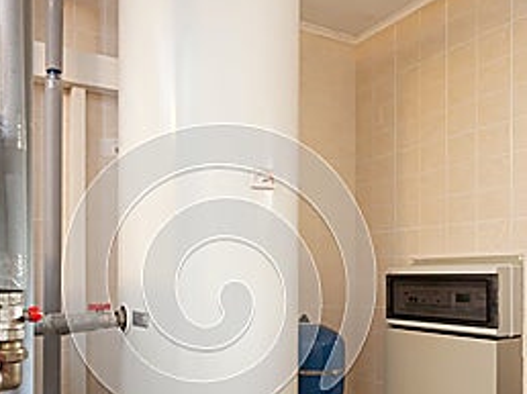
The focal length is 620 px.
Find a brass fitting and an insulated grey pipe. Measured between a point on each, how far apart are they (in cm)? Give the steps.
Brass fitting: at (9, 343), depth ≈ 95.8 cm
Insulated grey pipe: at (54, 170), depth ≈ 153.6 cm
Difference in the image plane ≈ 37.3 cm
Depth difference = 153.6 - 95.8 = 57.8 cm
Straight-line distance = √(difference in the image plane² + depth difference²) = √(37.3² + 57.8²) = 68.8 cm
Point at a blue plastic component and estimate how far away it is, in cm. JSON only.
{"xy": [319, 368], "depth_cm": 156.2}
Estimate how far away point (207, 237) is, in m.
1.266
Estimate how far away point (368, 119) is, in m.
2.075
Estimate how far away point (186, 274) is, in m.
1.263
